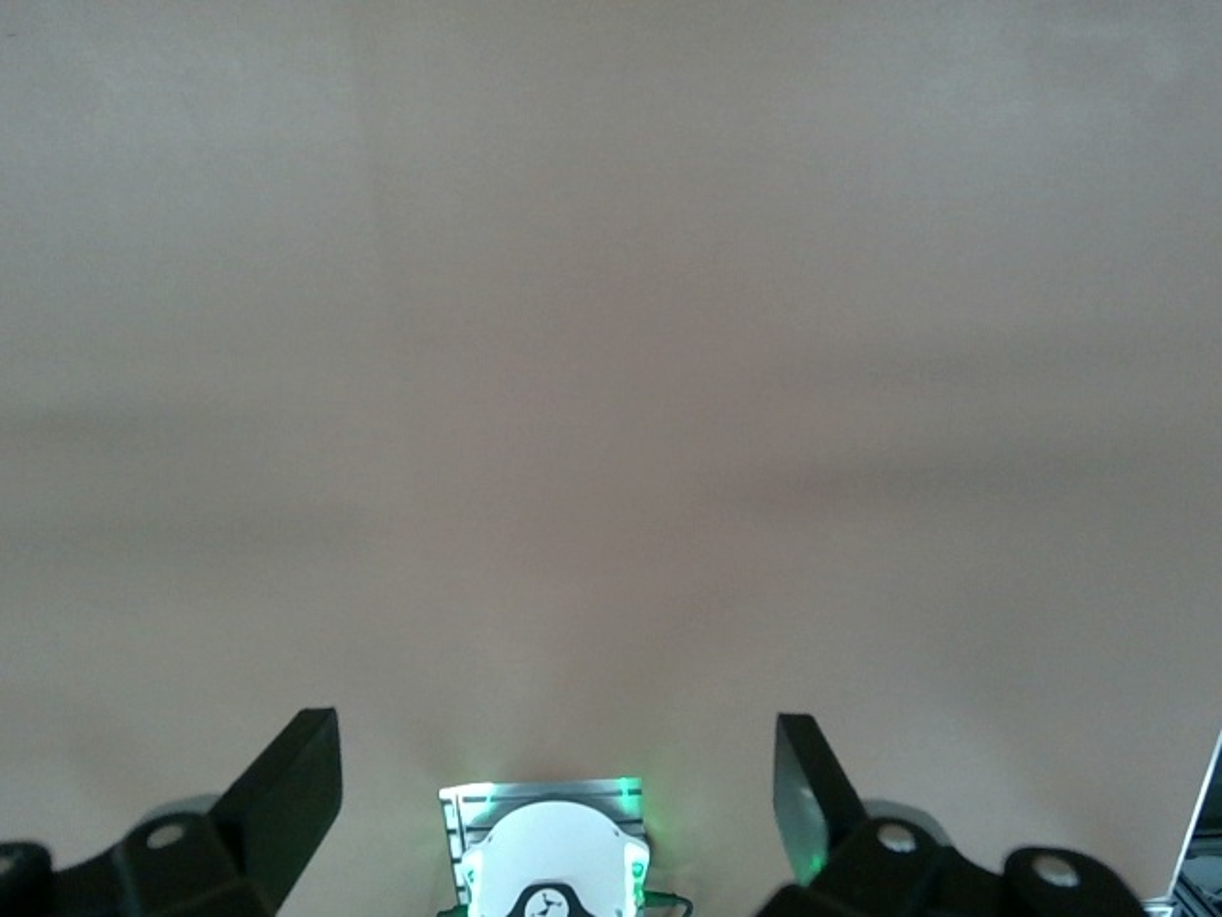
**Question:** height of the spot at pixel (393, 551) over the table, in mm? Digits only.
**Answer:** 0

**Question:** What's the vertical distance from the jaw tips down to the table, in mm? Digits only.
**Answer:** 436

